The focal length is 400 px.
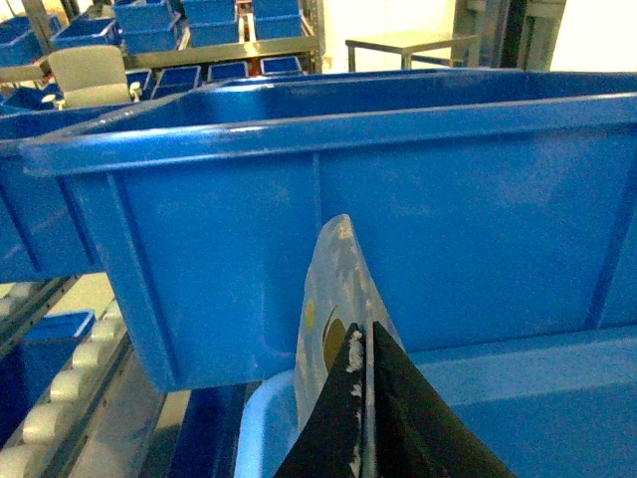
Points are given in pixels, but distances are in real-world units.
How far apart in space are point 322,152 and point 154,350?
166 millimetres

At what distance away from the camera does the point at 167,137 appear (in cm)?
19.0

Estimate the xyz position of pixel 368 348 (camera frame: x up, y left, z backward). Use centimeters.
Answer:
(-2.2, -0.9, -8.6)

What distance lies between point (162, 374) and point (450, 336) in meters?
0.196

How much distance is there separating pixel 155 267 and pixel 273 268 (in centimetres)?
6.7

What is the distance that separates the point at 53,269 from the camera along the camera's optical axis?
497 millimetres

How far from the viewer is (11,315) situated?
454 mm

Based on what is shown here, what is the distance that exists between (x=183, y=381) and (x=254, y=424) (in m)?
0.064

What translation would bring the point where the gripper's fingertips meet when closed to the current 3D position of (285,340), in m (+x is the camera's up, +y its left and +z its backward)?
(-0.039, 0.037, -0.160)

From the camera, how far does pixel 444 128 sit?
0.660ft

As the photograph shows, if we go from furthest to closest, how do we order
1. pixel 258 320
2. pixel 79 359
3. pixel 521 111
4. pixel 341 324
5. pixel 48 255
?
1. pixel 48 255
2. pixel 79 359
3. pixel 258 320
4. pixel 521 111
5. pixel 341 324

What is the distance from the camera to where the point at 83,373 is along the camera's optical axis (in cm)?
34.4

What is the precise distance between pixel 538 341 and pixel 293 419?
0.587 ft

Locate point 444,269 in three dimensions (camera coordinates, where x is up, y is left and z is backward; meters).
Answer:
(-0.015, -0.071, -0.247)

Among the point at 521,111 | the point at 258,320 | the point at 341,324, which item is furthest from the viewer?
the point at 258,320

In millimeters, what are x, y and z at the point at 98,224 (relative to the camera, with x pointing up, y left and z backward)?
(11, 123, -212)

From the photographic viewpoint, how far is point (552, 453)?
23.6 cm

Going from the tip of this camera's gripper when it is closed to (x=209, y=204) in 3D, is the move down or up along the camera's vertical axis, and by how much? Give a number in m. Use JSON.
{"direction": "up", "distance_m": 0.044}

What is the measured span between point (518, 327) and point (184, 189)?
234 millimetres

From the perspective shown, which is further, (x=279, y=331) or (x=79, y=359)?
(x=79, y=359)

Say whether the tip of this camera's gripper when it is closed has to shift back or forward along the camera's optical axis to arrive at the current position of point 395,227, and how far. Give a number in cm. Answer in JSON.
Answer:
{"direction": "forward", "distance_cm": 12.9}

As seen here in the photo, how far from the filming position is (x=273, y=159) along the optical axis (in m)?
0.204

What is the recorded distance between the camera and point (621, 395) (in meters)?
0.260

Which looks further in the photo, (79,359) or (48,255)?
(48,255)

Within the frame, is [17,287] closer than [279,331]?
No

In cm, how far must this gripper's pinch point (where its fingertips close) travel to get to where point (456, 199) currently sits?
14.9

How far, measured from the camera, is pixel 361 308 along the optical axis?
0.103 m
